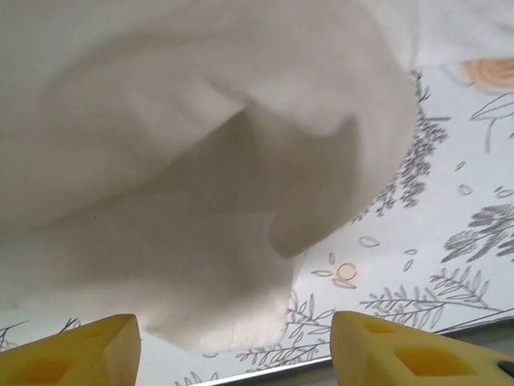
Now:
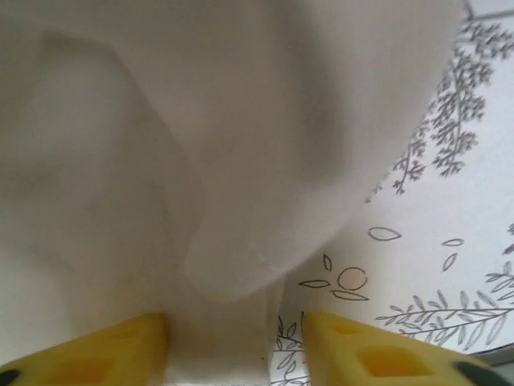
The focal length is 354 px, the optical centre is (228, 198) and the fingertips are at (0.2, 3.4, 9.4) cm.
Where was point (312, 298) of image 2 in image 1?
[319, 284]
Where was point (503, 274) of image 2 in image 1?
[441, 277]
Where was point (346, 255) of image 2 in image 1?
[344, 254]
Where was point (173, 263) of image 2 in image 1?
[235, 239]
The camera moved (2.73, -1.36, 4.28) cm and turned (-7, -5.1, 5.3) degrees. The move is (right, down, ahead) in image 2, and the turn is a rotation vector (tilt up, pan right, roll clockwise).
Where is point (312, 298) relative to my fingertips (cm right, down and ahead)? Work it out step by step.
In image 1: (319, 284)
Lens distortion: small
Without the rotation = (319, 284) rotated by (7, 5.1, -5.3) degrees = (357, 231)
Shift in y = 231 − 298 = -67 px
Pixels from centre = 231 − 198 = 33 px
Depth = (focal length × move down − pixels from centre × move ahead) ÷ shift = (354 × (-1.36) − 33 × 4.28) ÷ (-67) = (-481.44 − 141.24) ÷ (-67) = -622.68 ÷ (-67) = 9.3 cm
Right of the camera = (x − centre x) × depth ÷ focal length = (312 − 228) × 9.3 ÷ 354 = 2.2 cm
Down from the camera = (y − centre y) × depth ÷ focal length = (298 − 198) × 9.3 ÷ 354 = 2.6 cm
From the fingertips = (right, down, depth) − fingertips = (2.2, 2.6, 9.3) − (0.2, 3.4, 9.4) = (2.0, -0.8, -0.1) cm
Between the fingers? maybe
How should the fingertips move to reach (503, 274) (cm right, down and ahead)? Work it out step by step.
In image 1: (441, 277)
Lens distortion: small
Without the rotation = (441, 277) rotated by (7, 5.1, -5.3) degrees = (487, 214)
Shift in y = 214 − 274 = -60 px
Pixels from centre = 214 − 198 = 16 px
Depth = (focal length × move down − pixels from centre × move ahead) ÷ shift = (354 × (-1.36) − 16 × 4.28) ÷ (-60) = (-481.44 − 68.48) ÷ (-60) = -549.92 ÷ (-60) = 9.2 cm
Right of the camera = (x − centre x) × depth ÷ focal length = (503 − 228) × 9.2 ÷ 354 = 7.1 cm
Down from the camera = (y − centre y) × depth ÷ focal length = (274 − 198) × 9.2 ÷ 354 = 2.0 cm
From the fingertips = (right, down, depth) − fingertips = (7.1, 2.0, 9.2) − (0.2, 3.4, 9.4) = (6.9, -1.4, -0.2) cm
Between the fingers? no
